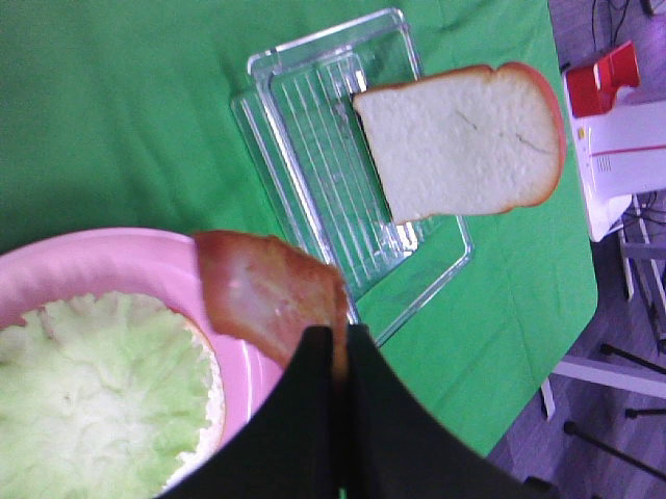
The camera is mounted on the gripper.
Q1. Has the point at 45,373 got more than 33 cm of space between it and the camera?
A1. No.

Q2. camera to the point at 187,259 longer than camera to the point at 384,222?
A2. No.

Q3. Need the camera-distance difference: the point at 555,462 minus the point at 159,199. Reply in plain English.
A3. It's 163.1 cm farther away.

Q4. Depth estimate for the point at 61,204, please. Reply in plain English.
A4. Depth: 25.5 cm.

